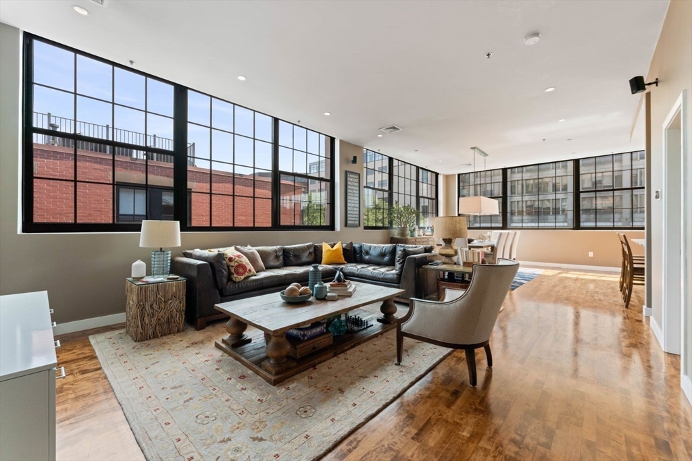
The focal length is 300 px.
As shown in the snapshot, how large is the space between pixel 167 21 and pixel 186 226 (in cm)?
230

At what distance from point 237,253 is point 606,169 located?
879 centimetres

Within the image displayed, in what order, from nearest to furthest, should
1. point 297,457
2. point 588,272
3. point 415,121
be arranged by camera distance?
point 297,457 < point 415,121 < point 588,272

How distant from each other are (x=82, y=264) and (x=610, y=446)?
14.5ft

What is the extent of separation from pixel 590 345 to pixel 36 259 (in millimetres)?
5275

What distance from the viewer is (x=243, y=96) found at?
401cm

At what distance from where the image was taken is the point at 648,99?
357 centimetres

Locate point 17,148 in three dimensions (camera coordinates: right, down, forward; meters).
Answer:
(-3.04, -0.76, 2.77)

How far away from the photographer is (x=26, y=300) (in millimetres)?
1624

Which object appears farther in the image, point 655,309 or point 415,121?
point 415,121

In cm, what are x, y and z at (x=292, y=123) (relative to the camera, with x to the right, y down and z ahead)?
(-91, -183, 512)

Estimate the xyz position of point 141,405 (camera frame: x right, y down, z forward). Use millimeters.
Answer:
(-1241, 1063, 1812)

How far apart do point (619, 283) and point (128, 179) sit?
25.9 ft

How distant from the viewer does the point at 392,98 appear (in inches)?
159

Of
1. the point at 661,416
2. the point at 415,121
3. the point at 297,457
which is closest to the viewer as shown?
the point at 297,457

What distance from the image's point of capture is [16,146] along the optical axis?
2.76 m

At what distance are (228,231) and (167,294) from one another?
1.50 metres

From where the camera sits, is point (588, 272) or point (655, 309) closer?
point (655, 309)

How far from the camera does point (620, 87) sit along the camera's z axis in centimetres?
367

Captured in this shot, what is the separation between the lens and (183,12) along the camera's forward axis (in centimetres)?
243

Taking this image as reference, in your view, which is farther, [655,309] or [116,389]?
[655,309]

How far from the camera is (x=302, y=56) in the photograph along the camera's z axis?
3.03 m

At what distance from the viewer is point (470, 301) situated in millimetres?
1983
